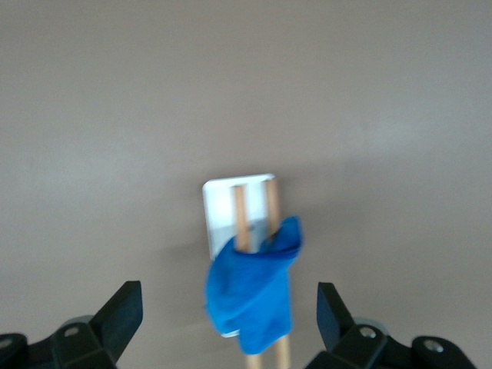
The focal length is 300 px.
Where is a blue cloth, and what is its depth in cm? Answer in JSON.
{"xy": [247, 287], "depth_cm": 31.5}
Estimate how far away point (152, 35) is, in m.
0.424
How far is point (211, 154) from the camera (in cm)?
44.4
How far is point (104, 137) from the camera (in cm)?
41.9
